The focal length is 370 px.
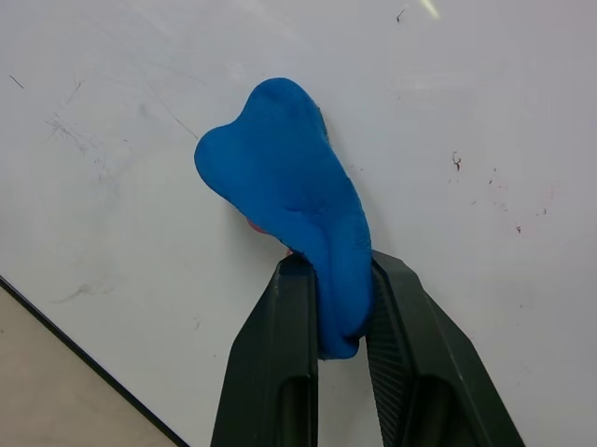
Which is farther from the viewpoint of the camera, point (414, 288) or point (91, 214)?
point (91, 214)

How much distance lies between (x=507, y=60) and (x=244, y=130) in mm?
72

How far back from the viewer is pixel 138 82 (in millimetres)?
127

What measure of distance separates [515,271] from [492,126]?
0.139 ft

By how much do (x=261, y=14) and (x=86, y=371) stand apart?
0.163 metres

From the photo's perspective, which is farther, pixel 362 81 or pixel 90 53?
pixel 90 53

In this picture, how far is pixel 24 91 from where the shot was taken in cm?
14.1

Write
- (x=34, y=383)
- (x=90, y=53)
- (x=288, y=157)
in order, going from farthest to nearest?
(x=34, y=383), (x=90, y=53), (x=288, y=157)

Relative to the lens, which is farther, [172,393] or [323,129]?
[172,393]

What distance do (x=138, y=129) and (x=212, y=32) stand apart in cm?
4.3

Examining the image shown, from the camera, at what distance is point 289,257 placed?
9.3cm

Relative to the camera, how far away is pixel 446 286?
0.365 ft

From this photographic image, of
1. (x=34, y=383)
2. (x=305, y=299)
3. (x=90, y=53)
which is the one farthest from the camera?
(x=34, y=383)

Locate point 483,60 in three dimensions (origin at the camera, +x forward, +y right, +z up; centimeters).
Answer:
(9.7, 5.1, 4.3)

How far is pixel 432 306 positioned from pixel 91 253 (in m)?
0.135

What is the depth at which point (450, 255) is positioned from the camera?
0.358ft

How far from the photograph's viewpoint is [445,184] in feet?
0.348

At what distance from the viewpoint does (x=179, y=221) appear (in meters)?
0.134

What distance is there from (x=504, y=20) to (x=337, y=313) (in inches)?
3.39

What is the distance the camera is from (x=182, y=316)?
0.469 feet

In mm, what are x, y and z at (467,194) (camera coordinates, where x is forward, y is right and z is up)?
(105, 50, 8)

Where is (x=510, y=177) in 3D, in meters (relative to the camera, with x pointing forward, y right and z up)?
(0.101, 0.060, 0.013)

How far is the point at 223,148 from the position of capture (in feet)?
0.331
